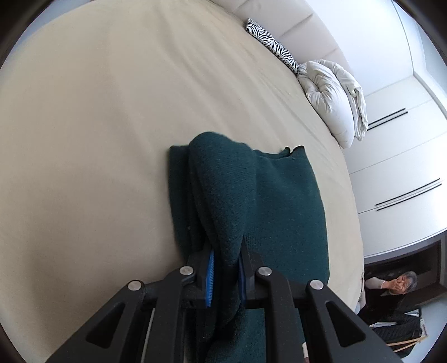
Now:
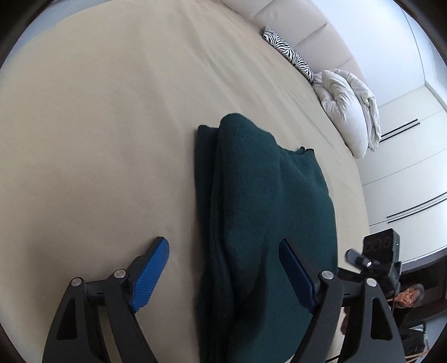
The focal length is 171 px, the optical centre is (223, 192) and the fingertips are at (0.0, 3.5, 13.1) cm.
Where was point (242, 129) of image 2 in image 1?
[216, 149]
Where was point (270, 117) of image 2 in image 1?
[250, 119]
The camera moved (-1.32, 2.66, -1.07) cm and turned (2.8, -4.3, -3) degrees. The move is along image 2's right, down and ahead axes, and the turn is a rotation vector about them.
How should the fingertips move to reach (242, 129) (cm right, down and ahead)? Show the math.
Match in image 1: (216, 149)
Lens distortion: small
Without the rotation = (216, 149) rotated by (-2.8, 4.3, 3) degrees = (231, 158)
Shift in y = 158 - 129 = 29 px
Pixels from centre = 158 - 192 = -34 px
Depth = (focal length · move down - pixels from centre · move ahead) / shift = (171 · 2.66 - (-34) · (-1.07)) / 29 = (454.86 - 36.38) / 29 = 418.48 / 29 = 14.4 cm
Right of the camera ≈ 1.7 cm
Down from the camera ≈ -5.6 cm
From the fingertips = (right, down, depth) - fingertips = (1.7, -5.6, 14.4) - (0.0, 3.5, 13.1) = (1.7, -9.1, 1.3) cm
Would the fingertips close on that exact spot? no
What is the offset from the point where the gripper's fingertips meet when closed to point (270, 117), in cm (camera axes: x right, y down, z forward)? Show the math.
Match in image 1: (250, 119)
Lens distortion: too large to triangulate
Depth ≈ 27.2 cm
Right of the camera ≈ 8.3 cm
Down from the camera ≈ -13.2 cm
From the fingertips = (right, down, depth) - fingertips = (8.3, -13.2, 27.2) - (0.0, 3.5, 13.1) = (8.3, -16.7, 14.1) cm
Would the fingertips close on that exact spot? no
